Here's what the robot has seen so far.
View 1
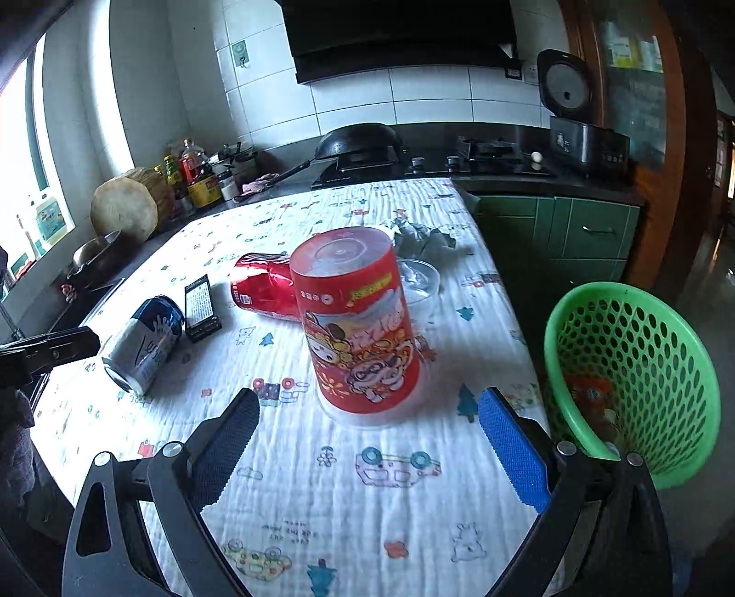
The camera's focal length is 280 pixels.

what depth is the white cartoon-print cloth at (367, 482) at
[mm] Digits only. 156
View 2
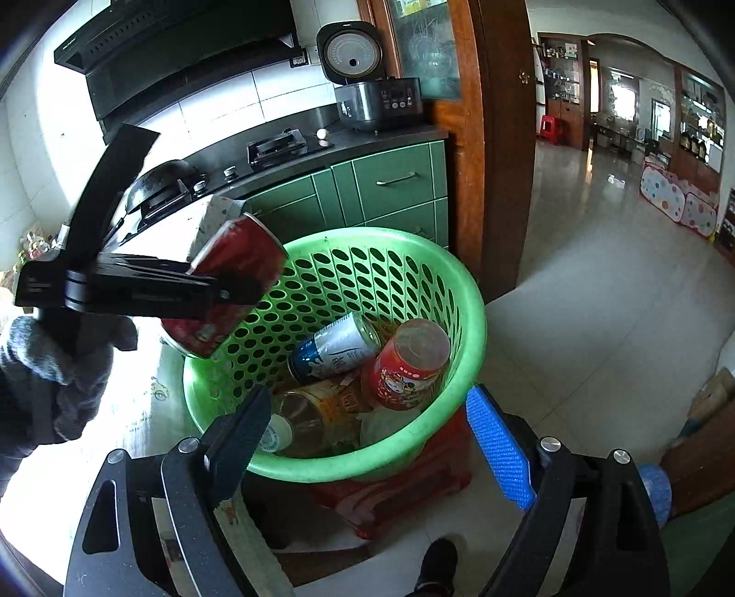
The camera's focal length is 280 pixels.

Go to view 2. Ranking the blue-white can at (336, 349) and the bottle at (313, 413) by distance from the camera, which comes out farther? blue-white can
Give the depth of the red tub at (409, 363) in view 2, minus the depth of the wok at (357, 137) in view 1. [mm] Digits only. -549
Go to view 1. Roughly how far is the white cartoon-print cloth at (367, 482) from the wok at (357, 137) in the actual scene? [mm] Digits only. 935
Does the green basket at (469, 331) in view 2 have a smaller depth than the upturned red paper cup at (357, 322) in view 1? No.
